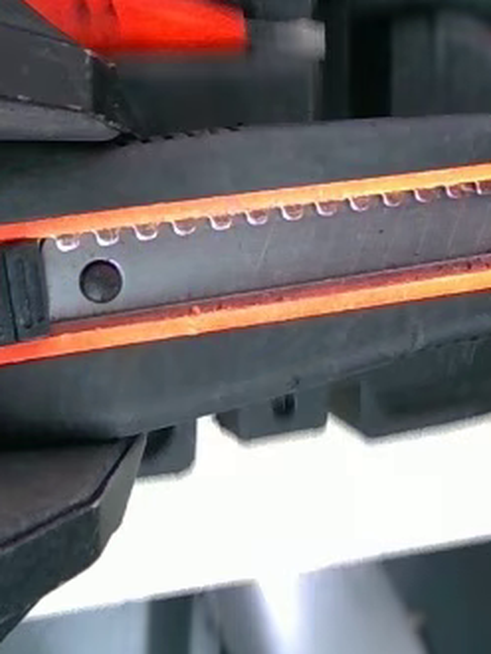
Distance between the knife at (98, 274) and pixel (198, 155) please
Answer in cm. Estimated: 2.0 cm.
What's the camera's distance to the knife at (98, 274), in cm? 9.7 cm from the camera.
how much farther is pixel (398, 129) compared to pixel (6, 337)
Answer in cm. Something like 2.6 cm.
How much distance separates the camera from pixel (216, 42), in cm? I'd say 14.3 cm.
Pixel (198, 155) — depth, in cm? 10.0 cm from the camera.
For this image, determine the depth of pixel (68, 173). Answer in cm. Pixel (68, 173) sits about 9.2 cm away.
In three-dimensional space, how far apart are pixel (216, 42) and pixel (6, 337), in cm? I'd say 8.0 cm.
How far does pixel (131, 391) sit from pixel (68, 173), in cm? Roughly 2.8 cm in a straight line.
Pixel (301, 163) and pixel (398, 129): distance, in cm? Roughly 1.8 cm in a straight line.
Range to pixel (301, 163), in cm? Around 10.7 cm.
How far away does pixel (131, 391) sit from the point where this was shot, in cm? Estimated at 9.7 cm.
